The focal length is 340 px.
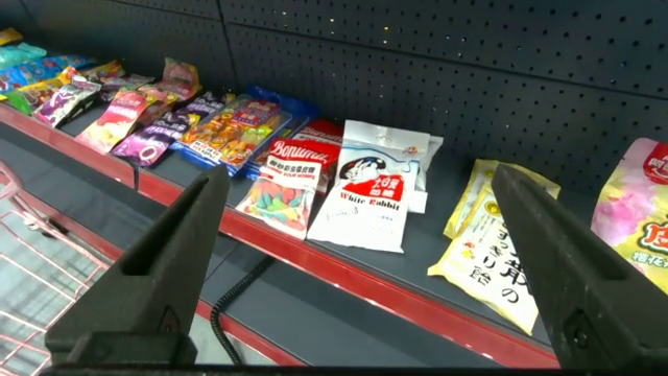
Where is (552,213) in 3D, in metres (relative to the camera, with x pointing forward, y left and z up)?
(0.099, -0.064, -0.007)

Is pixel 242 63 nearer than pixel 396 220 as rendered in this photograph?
No

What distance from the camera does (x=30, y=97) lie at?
0.789 m

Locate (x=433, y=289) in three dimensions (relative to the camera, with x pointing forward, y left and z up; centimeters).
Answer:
(43.1, -12.6, -12.5)

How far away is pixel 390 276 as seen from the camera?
1.472 ft

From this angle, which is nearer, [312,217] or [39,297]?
[312,217]

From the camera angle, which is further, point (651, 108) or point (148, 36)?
point (148, 36)

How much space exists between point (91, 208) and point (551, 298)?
4.373 feet

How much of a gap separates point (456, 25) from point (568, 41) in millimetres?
142

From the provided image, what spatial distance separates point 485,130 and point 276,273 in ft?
2.026

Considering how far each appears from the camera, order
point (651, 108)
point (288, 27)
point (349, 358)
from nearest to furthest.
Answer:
1. point (651, 108)
2. point (288, 27)
3. point (349, 358)

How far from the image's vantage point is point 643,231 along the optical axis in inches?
13.37

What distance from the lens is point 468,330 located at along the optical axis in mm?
419

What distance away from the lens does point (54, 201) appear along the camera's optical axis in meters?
1.146

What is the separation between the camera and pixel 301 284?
0.880 meters

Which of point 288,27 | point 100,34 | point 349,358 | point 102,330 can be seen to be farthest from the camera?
point 100,34

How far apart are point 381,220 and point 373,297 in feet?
0.346

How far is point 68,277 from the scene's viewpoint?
1.045 metres

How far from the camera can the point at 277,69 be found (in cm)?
70.4

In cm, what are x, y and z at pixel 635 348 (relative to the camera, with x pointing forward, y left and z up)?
(6.4, -5.6, -2.9)

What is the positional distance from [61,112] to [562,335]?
951 millimetres

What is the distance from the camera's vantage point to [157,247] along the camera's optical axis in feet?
0.284

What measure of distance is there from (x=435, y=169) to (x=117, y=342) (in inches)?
22.90
